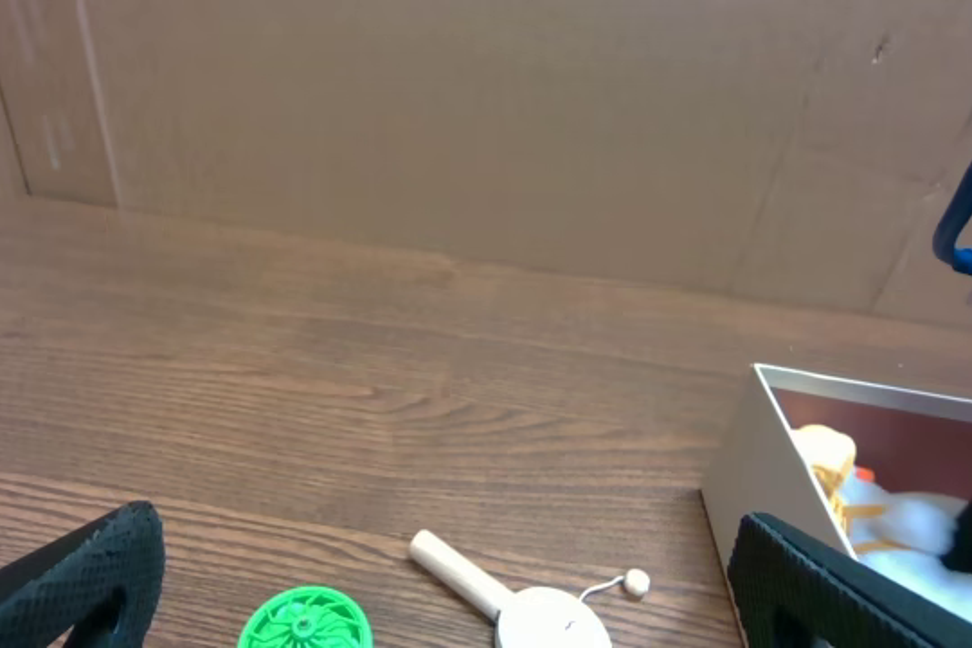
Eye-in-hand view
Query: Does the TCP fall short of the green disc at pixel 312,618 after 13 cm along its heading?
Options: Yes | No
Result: No
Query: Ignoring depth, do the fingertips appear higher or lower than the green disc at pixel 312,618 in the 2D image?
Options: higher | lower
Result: higher
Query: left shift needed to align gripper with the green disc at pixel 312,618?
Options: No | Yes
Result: Yes
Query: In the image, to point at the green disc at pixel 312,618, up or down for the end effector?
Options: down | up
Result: down
